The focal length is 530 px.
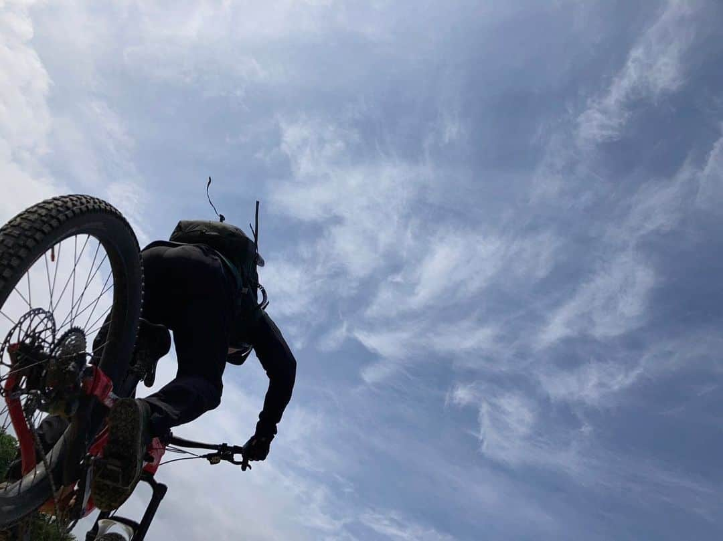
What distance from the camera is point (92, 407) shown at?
3.41 metres

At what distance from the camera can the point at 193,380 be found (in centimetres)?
373

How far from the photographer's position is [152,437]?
325cm

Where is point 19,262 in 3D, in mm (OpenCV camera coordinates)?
(-1734, -41, 2697)

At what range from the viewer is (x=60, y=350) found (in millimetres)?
3092

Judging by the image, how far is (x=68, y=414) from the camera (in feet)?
10.4

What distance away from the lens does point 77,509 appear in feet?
11.0

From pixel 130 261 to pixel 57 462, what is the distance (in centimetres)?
140

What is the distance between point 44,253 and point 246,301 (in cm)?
203

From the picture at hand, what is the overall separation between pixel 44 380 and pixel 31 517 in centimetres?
115

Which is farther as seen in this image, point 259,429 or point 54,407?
point 259,429

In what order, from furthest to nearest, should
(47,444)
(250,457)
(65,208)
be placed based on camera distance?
1. (250,457)
2. (47,444)
3. (65,208)

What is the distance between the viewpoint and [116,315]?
3.82m

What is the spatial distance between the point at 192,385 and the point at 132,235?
3.75 feet

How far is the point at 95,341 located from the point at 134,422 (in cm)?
133

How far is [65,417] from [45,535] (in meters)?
0.89

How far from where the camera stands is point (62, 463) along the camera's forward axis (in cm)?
350

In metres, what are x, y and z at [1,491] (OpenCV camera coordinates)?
(-2.15, 1.32, 3.18)

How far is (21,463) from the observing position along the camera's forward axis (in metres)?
3.50

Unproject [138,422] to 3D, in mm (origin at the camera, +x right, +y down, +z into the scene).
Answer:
(-1293, 880, 3078)

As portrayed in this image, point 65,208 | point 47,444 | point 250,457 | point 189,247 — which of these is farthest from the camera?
point 250,457

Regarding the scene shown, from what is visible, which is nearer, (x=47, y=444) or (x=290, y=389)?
(x=47, y=444)

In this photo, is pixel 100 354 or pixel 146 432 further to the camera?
pixel 100 354
